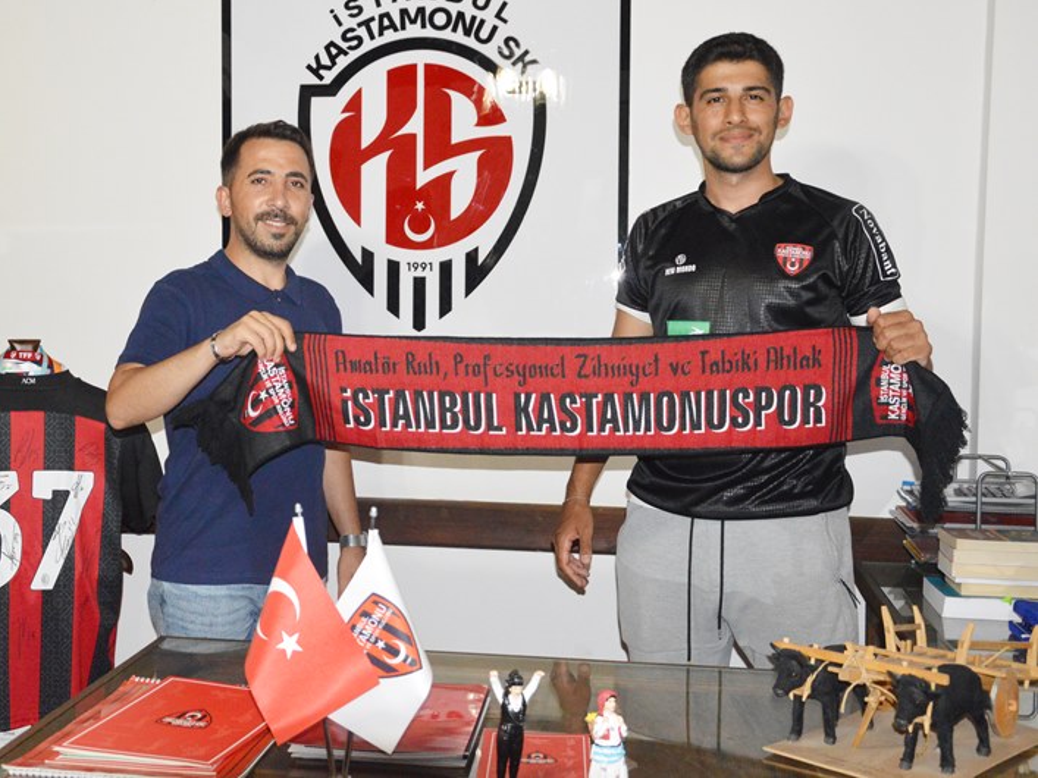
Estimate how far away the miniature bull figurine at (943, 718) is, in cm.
175.3
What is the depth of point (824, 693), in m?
1.822
